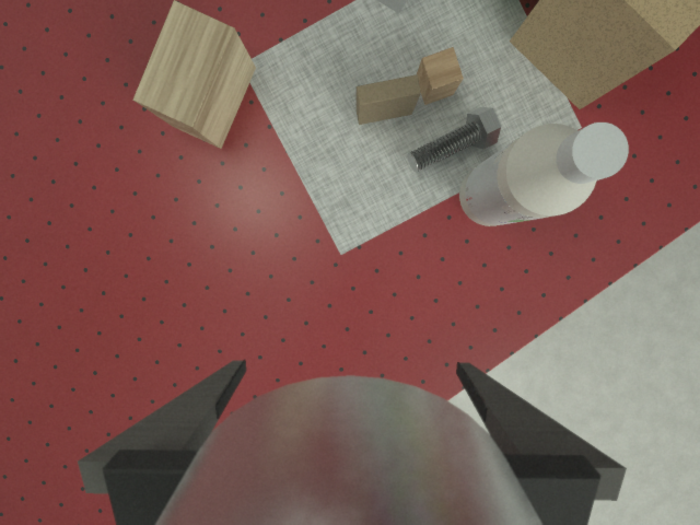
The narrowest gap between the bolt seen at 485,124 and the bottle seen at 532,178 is 0.010m.
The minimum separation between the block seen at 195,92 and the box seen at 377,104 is 0.105m.
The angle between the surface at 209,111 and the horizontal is 90 degrees.
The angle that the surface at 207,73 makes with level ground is 1 degree.
